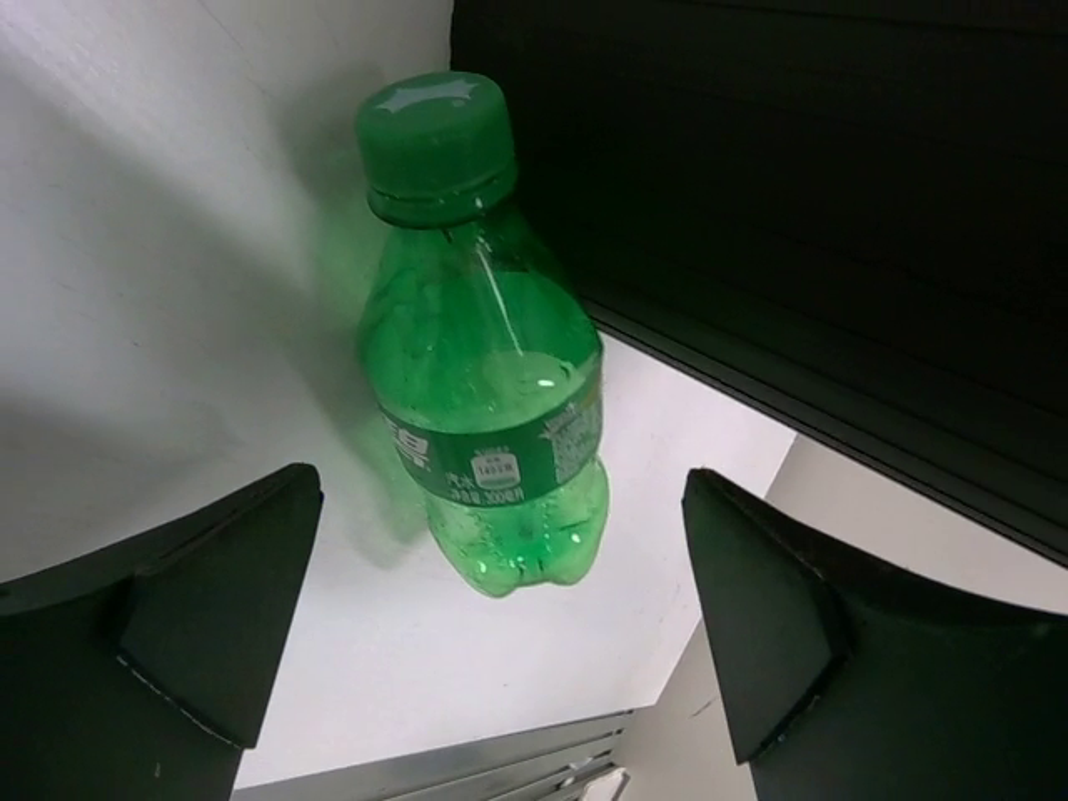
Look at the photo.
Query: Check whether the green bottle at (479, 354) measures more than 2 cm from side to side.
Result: Yep.
